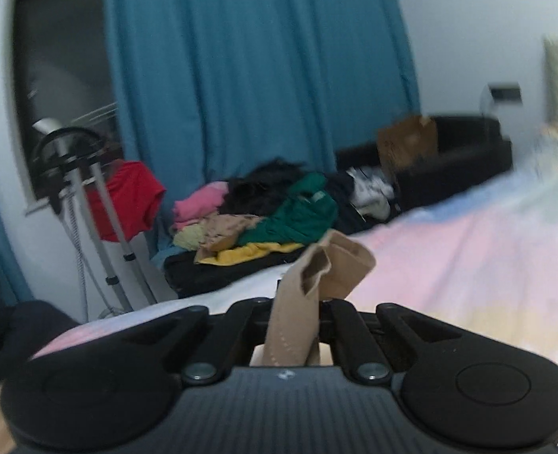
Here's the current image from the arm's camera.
Input: What's farther from the viewpoint: pixel (319,157) or pixel (160,328)?
Output: I think pixel (319,157).
Input: Tell me the distance from the viewpoint to pixel (236,159). (in meters)
Output: Depth: 1.41 meters.
Input: Estimate the distance from the camera to pixel (458,214). (in meters)
Output: Pixel (458,214) sits about 0.46 meters away.
